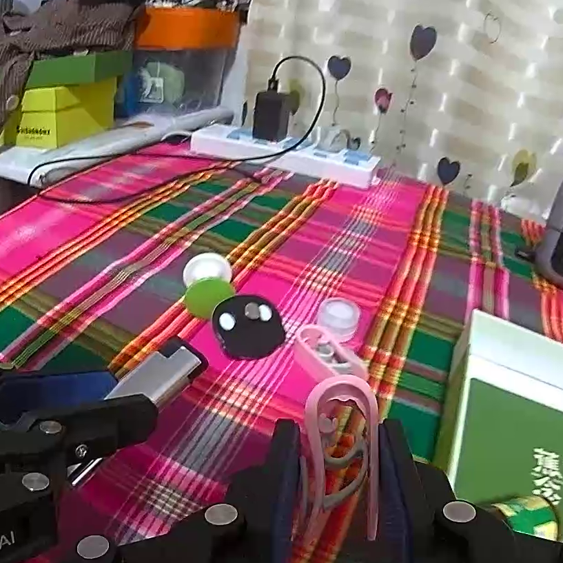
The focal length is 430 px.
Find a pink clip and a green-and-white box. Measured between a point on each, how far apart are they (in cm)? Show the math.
Pink clip: at (319, 352), depth ~ 25.7 cm
Green-and-white box: at (541, 417), depth ~ 25.2 cm
Offset across the image ~ 15.2 cm
Depth offset = 25.7 - 25.2 = 0.5 cm
Straight-line distance = sqrt(offset across the image**2 + depth offset**2) = sqrt(15.2**2 + 0.5**2) = 15.2 cm
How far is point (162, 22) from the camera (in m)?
0.55
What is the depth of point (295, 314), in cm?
29.5
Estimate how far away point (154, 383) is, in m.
0.15
